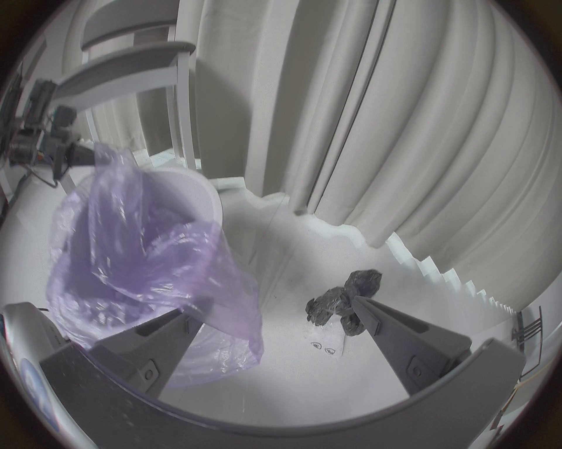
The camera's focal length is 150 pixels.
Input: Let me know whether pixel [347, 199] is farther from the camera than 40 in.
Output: no
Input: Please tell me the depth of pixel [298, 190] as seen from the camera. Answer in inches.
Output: 17.1 in.
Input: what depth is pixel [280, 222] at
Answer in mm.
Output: Estimated at 484 mm.
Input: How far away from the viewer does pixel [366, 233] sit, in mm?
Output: It's about 456 mm away.
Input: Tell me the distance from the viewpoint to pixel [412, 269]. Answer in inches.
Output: Roughly 17.9 in.
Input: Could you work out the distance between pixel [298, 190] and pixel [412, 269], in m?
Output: Roughly 0.531 m.
